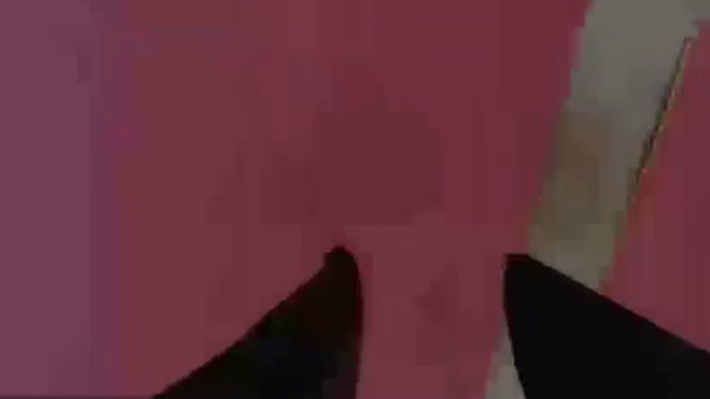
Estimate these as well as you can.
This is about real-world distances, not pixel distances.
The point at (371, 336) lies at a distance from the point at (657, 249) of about 7 cm.
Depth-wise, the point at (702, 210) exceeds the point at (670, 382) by 7 cm.
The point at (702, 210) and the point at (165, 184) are 12 cm apart.
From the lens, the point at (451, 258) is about 13 cm away.
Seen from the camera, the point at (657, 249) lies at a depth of 13 cm.
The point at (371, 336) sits 14 cm from the camera.
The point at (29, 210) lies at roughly 13 cm from the camera.
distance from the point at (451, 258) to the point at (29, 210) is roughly 9 cm
